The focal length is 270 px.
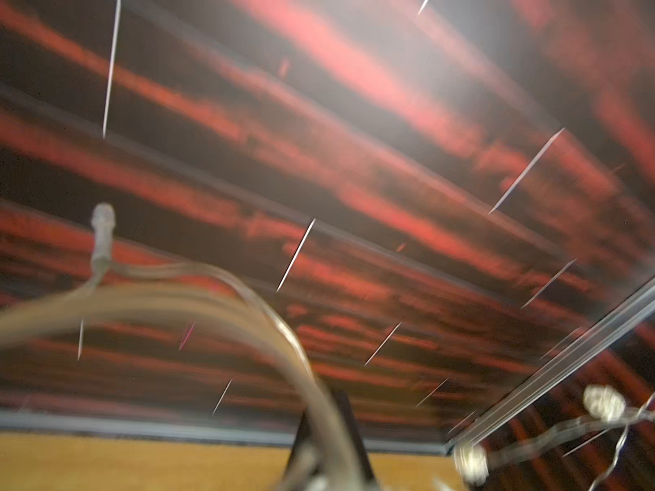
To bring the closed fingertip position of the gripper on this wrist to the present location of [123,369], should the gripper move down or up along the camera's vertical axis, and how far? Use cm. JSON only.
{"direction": "down", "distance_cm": 12.7}

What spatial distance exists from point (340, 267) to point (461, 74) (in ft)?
0.798

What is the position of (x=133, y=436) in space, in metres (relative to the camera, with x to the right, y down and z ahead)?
(-0.348, 0.320, 0.481)

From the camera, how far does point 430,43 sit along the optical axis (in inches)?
10.05

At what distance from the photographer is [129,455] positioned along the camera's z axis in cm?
46.0

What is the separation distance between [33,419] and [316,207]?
564 mm

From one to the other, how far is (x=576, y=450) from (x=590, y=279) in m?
0.397

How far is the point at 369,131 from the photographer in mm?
288

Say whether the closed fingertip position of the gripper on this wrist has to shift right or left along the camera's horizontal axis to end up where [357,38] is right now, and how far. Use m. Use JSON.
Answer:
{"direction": "right", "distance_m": 0.028}

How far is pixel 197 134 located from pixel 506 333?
630 millimetres

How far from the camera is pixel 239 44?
228mm

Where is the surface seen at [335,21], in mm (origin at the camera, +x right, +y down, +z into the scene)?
(7, -176, 232)

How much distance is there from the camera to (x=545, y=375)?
0.689 m

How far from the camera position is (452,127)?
304 mm

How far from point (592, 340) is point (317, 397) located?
0.833 metres

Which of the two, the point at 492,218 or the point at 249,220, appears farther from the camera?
the point at 492,218

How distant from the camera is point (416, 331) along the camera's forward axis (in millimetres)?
501

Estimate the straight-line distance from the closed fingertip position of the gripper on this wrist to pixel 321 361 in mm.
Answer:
428

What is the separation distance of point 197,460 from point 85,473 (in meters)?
0.165

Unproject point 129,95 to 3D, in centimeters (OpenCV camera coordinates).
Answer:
(-16.9, -12.1, 23.1)

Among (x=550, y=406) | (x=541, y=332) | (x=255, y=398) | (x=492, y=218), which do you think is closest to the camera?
(x=492, y=218)

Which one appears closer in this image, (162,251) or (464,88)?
(464,88)

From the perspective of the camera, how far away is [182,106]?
244mm

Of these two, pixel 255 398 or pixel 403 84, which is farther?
pixel 255 398

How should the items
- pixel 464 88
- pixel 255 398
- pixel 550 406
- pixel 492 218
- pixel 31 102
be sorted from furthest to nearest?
pixel 550 406 → pixel 255 398 → pixel 492 218 → pixel 464 88 → pixel 31 102

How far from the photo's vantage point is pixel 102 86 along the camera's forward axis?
0.225m

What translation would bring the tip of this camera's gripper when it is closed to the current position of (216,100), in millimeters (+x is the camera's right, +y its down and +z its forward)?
(-98, -173, 151)
